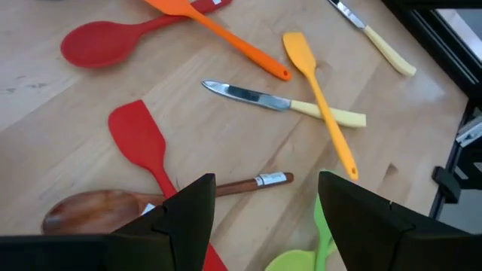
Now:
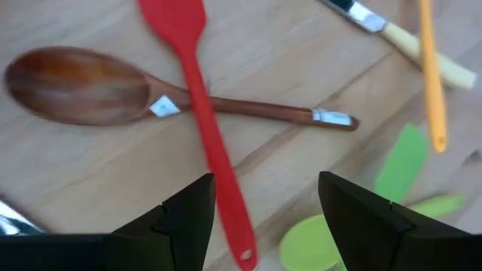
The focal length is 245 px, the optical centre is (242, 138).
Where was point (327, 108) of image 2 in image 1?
[267, 171]
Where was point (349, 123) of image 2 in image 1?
[285, 178]
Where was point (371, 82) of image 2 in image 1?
[294, 143]
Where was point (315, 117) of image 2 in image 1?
[258, 183]
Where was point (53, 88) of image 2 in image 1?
[74, 224]
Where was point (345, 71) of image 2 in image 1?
[272, 142]
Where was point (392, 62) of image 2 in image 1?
[305, 124]
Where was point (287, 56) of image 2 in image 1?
[227, 146]
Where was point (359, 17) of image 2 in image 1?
[269, 103]
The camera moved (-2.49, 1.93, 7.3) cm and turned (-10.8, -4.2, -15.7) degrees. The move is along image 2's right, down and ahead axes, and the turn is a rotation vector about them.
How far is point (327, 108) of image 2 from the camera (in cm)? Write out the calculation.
Match in image 1: (267, 171)
Lens distortion: small
Without the rotation = (267, 171) rotated by (10.8, 4.2, 15.7) degrees = (281, 133)
Parallax in x = 281 − 327 = -46 px
Pixels from centre = 281 − 242 = 39 px
Depth = (focal length × move right − pixels from centre × move ahead) ÷ parallax = (245 × (-2.49) − 39 × 7.3) ÷ (-46) = (-610.05 − 284.7) ÷ (-46) = -894.75 ÷ (-46) = 19.5 cm
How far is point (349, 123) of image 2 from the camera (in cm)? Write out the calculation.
Match in image 1: (285, 178)
Lens distortion: small
Without the rotation = (285, 178) rotated by (10.8, 4.2, 15.7) degrees = (297, 145)
Parallax in x = 297 − 349 = -52 px
Pixels from centre = 297 − 242 = 55 px
Depth = (focal length × move right − pixels from centre × move ahead) ÷ parallax = (245 × (-2.49) − 55 × 7.3) ÷ (-52) = (-610.05 − 401.5) ÷ (-52) = -1011.55 ÷ (-52) = 19.5 cm
